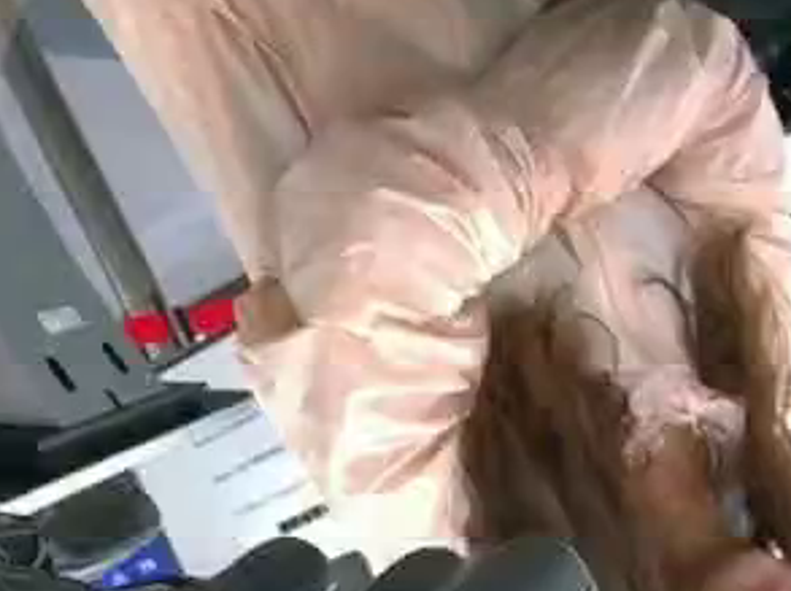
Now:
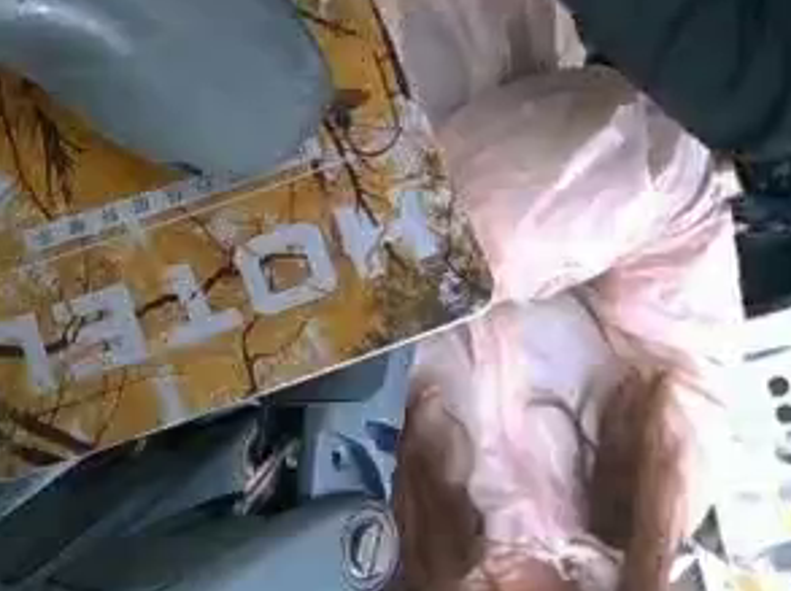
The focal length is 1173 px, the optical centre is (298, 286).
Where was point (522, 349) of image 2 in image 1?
[617, 242]
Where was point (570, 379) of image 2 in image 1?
[663, 256]
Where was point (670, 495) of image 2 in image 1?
[769, 337]
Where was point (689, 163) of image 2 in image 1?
[725, 41]
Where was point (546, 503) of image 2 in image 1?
[671, 371]
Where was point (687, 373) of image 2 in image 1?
[759, 227]
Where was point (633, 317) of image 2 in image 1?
[701, 190]
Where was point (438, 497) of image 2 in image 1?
[588, 386]
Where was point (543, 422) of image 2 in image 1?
[651, 300]
